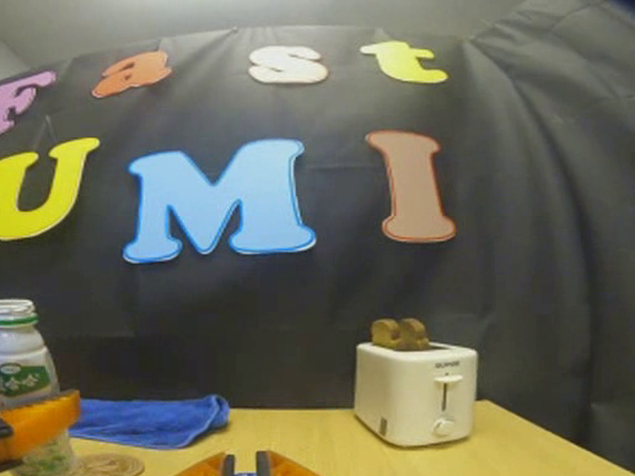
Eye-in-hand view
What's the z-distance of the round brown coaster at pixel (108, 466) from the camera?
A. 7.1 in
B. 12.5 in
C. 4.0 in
B.
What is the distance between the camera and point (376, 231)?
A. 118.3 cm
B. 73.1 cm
B.
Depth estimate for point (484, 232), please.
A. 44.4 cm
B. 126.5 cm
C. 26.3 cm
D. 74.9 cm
D.
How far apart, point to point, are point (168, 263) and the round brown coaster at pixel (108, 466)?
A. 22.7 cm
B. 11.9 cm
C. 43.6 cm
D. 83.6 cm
C.
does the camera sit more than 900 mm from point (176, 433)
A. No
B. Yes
A.
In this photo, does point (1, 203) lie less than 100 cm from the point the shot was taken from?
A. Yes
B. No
A.
